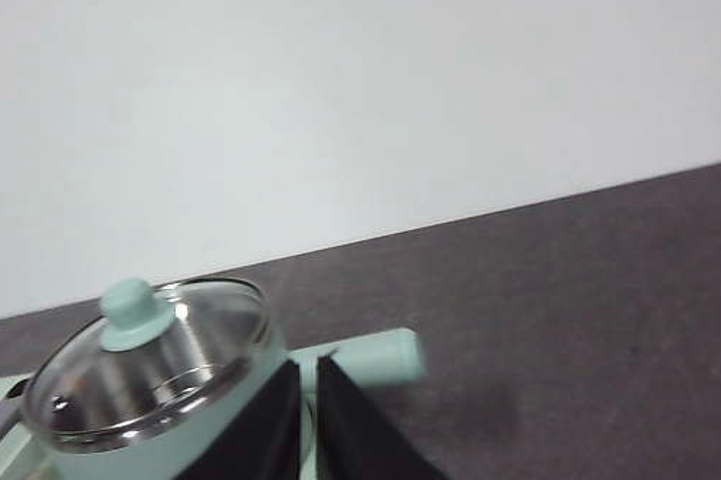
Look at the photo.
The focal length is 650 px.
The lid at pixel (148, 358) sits 38.7 centimetres from the camera.
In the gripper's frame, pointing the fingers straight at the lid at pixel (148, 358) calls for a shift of 9.3 centimetres left and 14.2 centimetres down.
